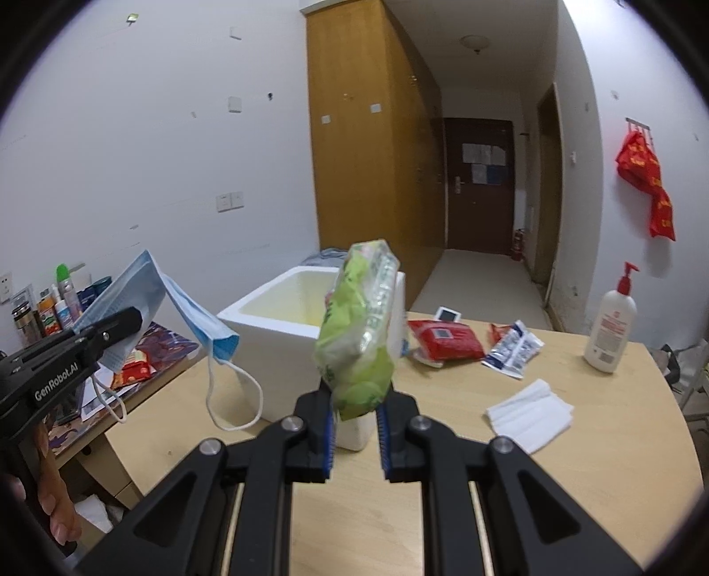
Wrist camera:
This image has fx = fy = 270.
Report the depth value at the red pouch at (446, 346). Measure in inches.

15.6

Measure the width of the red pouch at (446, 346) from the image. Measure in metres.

0.067

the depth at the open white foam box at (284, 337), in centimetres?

24.5

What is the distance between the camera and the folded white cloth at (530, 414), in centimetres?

29.1

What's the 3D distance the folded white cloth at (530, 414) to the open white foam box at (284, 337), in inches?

13.1

